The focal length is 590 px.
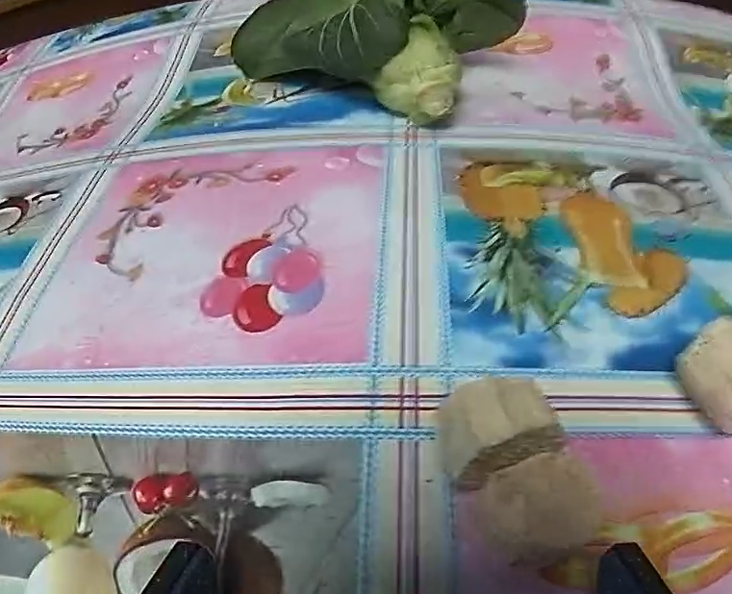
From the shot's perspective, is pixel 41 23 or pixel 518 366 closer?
pixel 518 366

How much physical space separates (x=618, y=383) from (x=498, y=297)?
0.045m

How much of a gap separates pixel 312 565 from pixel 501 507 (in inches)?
1.70

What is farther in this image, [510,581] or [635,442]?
[635,442]

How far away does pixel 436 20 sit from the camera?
265 millimetres

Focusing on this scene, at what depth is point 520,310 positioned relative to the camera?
0.568 ft

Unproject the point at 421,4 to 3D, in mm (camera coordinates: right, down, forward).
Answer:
(24, -143, 261)

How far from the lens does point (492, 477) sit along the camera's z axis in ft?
0.378

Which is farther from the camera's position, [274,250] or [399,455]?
[274,250]

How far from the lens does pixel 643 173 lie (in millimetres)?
233

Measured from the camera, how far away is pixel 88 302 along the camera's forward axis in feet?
0.624

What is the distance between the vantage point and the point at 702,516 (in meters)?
0.119

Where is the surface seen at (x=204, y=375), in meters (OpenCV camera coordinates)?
(-0.046, 0.021, 0.162)

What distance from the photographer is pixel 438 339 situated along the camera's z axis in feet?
0.545

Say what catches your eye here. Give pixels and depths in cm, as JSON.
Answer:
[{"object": "leafy green vegetable", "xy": [396, 20], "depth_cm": 24.8}, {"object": "desk", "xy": [319, 280], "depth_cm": 18.8}]

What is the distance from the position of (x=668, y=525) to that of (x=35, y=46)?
521mm

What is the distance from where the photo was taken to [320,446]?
142mm

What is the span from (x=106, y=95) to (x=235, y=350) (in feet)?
0.818
